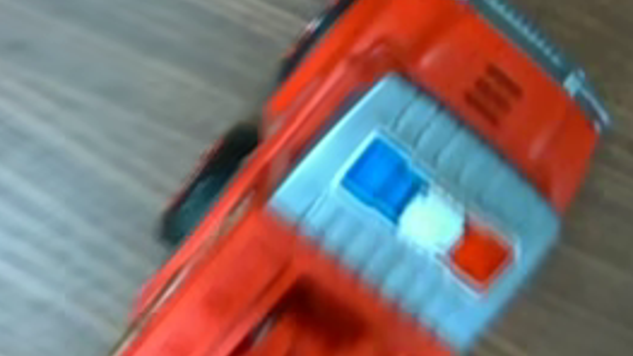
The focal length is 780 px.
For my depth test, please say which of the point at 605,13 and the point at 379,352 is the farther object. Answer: The point at 605,13.
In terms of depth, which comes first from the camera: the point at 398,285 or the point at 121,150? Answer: The point at 398,285.
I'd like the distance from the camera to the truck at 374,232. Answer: Roughly 4.5in.
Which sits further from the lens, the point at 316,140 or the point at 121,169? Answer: The point at 121,169.
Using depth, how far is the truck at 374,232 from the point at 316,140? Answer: Roughly 0.6in.
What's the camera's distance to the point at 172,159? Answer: Roughly 7.6in.
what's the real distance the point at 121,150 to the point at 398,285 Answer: Roughly 3.9in.
